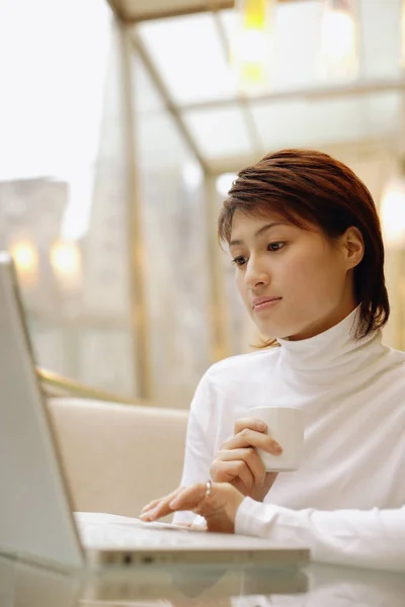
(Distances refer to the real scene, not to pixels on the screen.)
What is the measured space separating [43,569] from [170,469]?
0.90 m

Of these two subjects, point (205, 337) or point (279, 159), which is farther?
point (205, 337)

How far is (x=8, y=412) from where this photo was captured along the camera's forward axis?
1.99 ft

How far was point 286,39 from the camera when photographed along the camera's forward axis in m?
5.21

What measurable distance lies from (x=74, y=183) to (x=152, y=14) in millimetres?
1672

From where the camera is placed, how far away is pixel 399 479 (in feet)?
3.69

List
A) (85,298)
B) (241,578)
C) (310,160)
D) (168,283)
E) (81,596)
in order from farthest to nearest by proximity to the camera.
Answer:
(168,283), (85,298), (310,160), (241,578), (81,596)

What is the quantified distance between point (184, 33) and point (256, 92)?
605mm

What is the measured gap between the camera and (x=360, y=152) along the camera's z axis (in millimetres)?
6375

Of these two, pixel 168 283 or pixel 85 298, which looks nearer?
pixel 85 298

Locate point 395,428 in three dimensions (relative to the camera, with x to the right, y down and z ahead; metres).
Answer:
(0.27, 0.18, 1.15)

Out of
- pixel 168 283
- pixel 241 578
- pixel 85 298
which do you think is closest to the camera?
pixel 241 578

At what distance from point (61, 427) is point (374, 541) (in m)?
0.80

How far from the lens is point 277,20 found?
5098mm

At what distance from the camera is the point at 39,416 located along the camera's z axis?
0.58m

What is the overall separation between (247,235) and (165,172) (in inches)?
181

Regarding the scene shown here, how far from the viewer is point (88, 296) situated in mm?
4207

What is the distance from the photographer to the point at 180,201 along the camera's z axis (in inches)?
235

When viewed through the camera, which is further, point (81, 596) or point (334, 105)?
point (334, 105)

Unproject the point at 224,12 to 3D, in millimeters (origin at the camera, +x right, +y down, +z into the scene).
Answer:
(135, -1804, 5051)

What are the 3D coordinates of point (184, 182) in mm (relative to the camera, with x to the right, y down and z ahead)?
(-135, -924, 6223)

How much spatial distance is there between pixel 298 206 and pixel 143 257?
3867 millimetres

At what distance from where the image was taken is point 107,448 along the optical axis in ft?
5.04
